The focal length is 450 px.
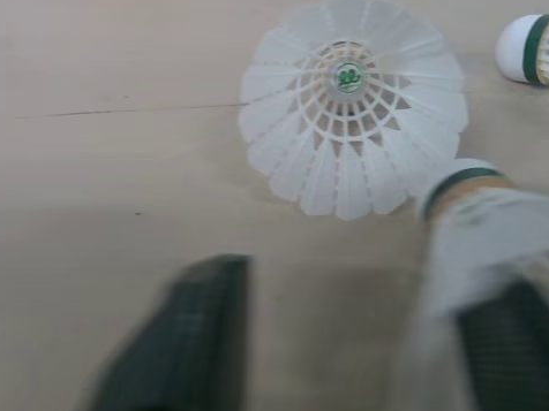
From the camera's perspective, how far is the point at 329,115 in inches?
6.30

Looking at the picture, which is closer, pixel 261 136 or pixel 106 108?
pixel 261 136

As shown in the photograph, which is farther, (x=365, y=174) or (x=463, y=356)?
(x=365, y=174)

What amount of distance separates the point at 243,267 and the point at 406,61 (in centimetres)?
11.0

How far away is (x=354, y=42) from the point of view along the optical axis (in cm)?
15.9

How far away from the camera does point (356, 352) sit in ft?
0.352

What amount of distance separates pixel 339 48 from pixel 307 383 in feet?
0.371

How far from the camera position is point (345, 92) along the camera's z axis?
0.159m

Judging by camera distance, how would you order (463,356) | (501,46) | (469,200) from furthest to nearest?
(501,46), (469,200), (463,356)

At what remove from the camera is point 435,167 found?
0.153 m

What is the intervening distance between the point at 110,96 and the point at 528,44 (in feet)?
0.642

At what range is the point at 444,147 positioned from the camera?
15.7 centimetres

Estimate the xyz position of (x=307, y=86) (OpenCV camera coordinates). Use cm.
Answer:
(1.2, -4.2, 16.1)

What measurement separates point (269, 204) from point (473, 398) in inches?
4.20

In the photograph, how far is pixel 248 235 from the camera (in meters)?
0.153

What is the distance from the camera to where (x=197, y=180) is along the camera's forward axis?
181 millimetres

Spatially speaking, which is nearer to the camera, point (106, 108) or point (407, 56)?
point (407, 56)

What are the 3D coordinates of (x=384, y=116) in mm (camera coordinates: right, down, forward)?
(39, -31, 159)

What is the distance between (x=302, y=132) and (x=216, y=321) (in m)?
0.106

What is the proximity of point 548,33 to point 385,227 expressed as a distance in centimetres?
11.1

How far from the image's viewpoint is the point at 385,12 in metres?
0.161

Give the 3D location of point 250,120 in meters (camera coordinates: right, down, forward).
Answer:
(-0.008, -0.031, 0.166)

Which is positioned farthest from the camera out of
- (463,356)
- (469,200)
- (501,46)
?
(501,46)
